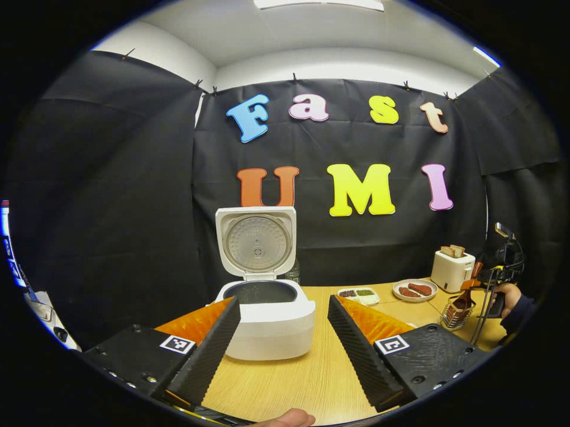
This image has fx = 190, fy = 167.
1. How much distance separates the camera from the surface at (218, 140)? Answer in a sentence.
The surface at (218, 140) is at a depth of 952 mm.
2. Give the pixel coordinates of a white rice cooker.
(269, 323)
